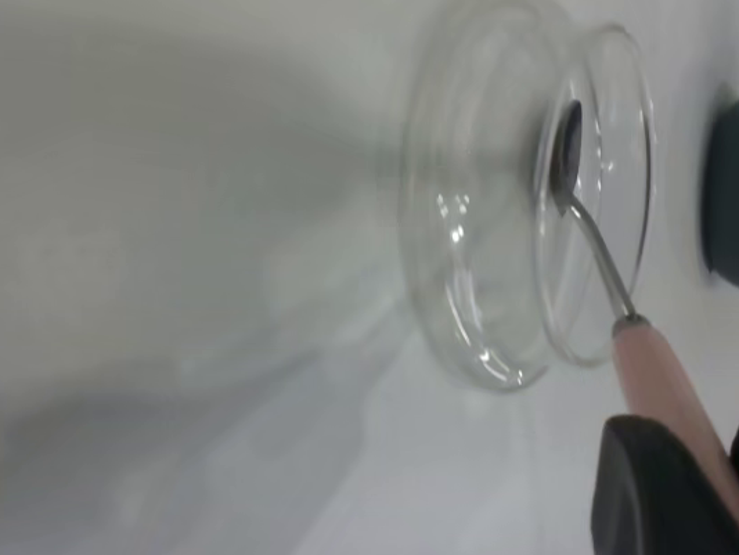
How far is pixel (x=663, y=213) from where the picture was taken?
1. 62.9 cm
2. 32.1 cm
2

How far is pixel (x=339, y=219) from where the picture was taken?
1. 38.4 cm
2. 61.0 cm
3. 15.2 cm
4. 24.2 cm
3

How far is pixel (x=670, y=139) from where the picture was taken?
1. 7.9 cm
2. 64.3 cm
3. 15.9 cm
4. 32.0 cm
4

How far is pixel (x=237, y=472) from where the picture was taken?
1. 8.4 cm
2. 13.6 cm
2

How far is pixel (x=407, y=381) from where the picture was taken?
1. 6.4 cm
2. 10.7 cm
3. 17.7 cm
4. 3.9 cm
3

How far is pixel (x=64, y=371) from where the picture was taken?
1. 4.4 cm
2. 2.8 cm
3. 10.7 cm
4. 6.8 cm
3

